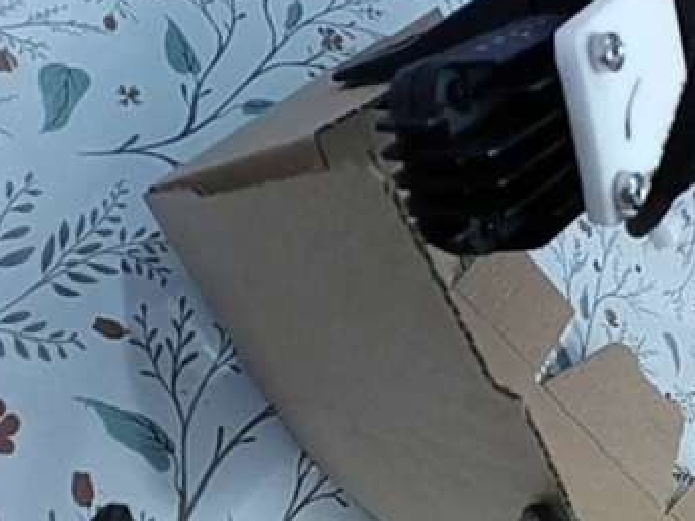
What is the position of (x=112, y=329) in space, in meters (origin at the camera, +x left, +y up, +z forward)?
(0.070, -0.021, 0.197)

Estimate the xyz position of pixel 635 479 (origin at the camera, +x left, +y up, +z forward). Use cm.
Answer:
(-13.4, -10.5, 29.6)

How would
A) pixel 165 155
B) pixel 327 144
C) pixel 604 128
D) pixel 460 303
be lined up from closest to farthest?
pixel 604 128 → pixel 327 144 → pixel 165 155 → pixel 460 303

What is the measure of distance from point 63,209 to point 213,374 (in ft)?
0.23

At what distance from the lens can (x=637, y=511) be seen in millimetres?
287

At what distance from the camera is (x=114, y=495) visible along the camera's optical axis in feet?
0.57

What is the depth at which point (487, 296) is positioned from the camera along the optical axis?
0.29 m

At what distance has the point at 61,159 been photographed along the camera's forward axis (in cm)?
21.4

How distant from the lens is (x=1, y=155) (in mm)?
200

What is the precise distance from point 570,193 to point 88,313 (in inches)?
5.67

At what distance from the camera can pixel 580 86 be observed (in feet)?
0.34

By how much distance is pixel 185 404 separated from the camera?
20.0 cm

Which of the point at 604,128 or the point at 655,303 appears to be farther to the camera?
the point at 655,303

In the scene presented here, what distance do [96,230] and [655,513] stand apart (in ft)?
0.90

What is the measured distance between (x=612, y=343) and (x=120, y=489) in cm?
25.4

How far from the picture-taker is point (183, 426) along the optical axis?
19.6 cm

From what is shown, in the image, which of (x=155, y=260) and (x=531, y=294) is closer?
(x=155, y=260)

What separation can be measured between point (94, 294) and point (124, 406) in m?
0.04

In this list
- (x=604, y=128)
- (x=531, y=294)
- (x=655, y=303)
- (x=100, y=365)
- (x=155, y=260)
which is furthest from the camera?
(x=655, y=303)

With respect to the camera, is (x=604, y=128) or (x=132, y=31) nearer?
(x=604, y=128)

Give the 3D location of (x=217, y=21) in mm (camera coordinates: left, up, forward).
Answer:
(58, 106, 290)

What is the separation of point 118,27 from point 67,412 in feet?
0.51

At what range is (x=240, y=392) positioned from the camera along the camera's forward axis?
0.696ft
